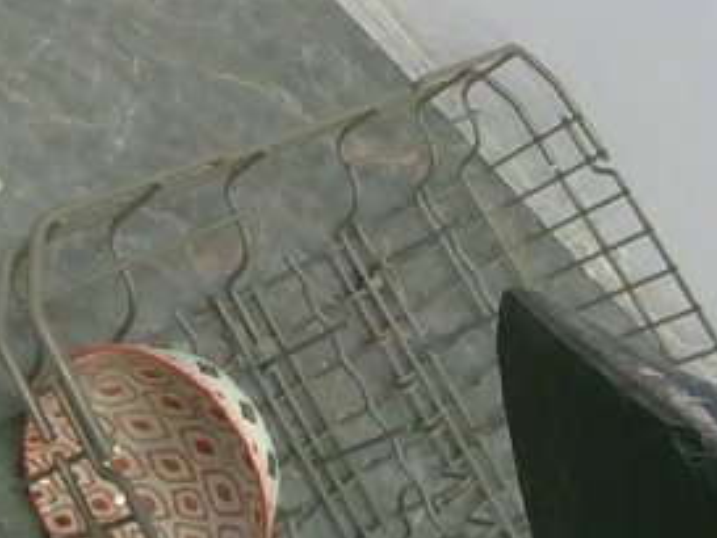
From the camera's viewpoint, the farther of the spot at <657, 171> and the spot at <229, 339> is the spot at <657, 171>.
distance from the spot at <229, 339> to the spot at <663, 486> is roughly 47.1 cm
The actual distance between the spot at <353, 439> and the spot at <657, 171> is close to 31.6 cm.
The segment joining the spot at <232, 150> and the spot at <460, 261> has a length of 19.5 cm.
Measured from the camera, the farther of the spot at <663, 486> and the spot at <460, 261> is the spot at <460, 261>.
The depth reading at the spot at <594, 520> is 11.1 cm.
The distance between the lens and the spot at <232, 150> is 59.6 cm.
